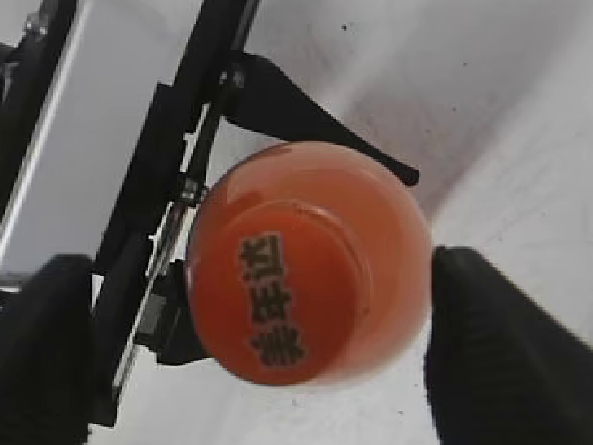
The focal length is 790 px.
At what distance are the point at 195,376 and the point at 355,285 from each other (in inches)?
10.46

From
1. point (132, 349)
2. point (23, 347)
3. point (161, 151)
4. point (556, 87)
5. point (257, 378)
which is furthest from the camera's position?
point (556, 87)

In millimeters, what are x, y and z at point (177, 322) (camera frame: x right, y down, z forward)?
(-38, 32, 258)

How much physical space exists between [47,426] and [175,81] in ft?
0.54

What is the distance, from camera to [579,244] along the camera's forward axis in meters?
0.36

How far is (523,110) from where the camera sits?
0.36 m

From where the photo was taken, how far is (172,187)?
0.24 m

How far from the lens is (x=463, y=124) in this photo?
363mm

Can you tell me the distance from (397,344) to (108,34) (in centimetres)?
9.3

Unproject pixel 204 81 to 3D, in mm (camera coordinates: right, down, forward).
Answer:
(-30, -46, 252)

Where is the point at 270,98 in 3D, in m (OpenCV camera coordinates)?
(-0.008, -0.040, 0.254)

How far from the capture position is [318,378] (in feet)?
0.45

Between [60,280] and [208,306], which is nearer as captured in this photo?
[60,280]

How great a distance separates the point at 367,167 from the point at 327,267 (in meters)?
0.05

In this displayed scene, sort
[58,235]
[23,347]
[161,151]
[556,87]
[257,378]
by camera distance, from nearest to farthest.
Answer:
[23,347], [257,378], [58,235], [161,151], [556,87]

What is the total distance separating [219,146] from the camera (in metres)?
0.38

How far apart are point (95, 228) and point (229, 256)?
5.7 cm

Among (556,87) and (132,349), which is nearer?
(132,349)

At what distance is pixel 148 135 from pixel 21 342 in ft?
0.50

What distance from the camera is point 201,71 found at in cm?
24.8

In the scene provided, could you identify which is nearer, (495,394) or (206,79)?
(495,394)

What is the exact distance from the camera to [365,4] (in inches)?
14.50

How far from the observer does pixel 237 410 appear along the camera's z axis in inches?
15.09
